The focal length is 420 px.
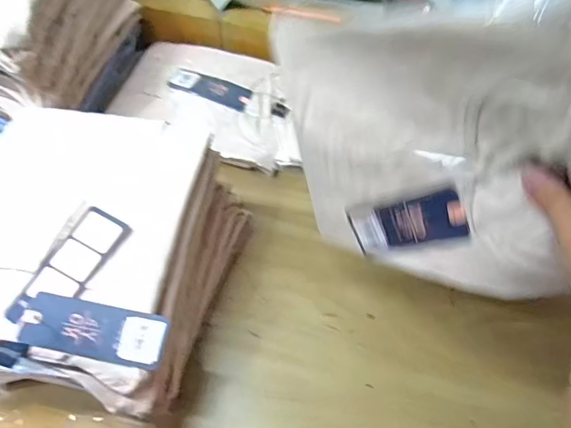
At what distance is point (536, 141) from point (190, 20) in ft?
2.008

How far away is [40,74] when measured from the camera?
53.6 centimetres

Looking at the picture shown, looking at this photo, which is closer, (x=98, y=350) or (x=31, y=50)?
(x=98, y=350)

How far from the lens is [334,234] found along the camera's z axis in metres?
0.434

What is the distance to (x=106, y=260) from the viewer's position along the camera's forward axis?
15.45 inches

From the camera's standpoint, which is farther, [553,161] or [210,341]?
[210,341]

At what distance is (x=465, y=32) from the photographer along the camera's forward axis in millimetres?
243

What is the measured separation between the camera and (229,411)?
0.444m

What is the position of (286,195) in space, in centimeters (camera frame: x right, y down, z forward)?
(0.4, -2.1, 59.0)

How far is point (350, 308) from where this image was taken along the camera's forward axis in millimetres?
501

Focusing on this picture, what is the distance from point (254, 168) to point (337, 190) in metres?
0.244

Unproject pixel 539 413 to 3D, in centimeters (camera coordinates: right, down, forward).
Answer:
(26.7, 21.1, 40.2)

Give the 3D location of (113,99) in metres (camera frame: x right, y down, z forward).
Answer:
(-0.251, -0.164, 0.687)

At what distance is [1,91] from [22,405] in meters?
0.378

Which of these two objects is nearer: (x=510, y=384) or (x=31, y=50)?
(x=510, y=384)

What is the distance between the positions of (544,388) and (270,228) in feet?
1.203

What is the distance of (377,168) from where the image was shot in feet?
1.158

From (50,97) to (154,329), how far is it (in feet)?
1.162

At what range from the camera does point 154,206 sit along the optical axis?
420 mm

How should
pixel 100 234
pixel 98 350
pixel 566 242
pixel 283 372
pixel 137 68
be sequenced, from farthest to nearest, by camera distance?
pixel 137 68 → pixel 283 372 → pixel 100 234 → pixel 98 350 → pixel 566 242

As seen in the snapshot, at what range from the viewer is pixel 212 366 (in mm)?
470

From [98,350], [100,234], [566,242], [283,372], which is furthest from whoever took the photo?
[283,372]
